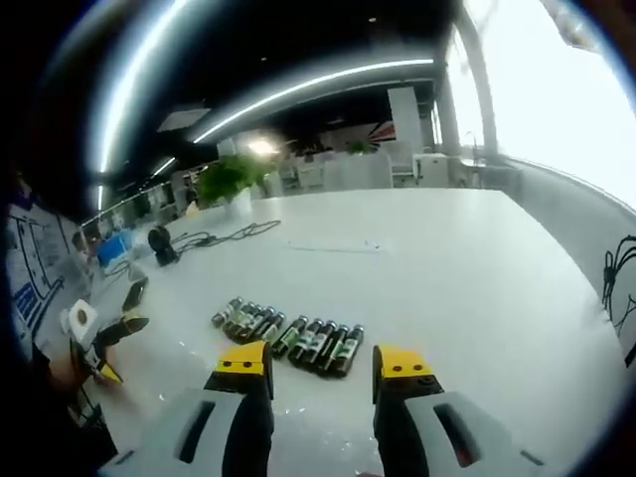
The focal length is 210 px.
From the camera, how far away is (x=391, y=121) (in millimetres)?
4195

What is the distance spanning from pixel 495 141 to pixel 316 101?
166.46 inches

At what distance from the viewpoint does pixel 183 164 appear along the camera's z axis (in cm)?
454.5

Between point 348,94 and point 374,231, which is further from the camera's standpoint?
point 348,94

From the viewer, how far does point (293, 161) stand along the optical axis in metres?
4.697

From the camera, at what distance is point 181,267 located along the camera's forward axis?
53.5 centimetres

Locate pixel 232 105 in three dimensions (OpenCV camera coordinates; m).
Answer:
(-2.040, -2.897, 3.332)

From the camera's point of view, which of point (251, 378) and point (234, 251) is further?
point (234, 251)

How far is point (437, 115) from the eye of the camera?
140.29 inches

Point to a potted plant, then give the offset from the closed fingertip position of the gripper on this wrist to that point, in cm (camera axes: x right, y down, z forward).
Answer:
[227,181], offset (-45.9, -33.1, 68.2)

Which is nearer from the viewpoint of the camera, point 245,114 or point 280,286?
point 280,286

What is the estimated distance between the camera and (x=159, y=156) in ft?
12.829

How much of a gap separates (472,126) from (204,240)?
130.87 inches

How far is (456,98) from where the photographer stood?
2.466m

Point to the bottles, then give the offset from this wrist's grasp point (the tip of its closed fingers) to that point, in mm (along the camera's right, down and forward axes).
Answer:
(288, 336), offset (-62, 58, 111)

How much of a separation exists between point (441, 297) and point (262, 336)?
0.251 metres

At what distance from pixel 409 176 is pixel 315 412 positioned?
297.8 cm

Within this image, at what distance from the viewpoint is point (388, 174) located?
1.150 m

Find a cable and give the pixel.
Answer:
(213,240)

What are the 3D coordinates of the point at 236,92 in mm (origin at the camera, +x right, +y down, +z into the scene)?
(-1783, -2884, 2927)
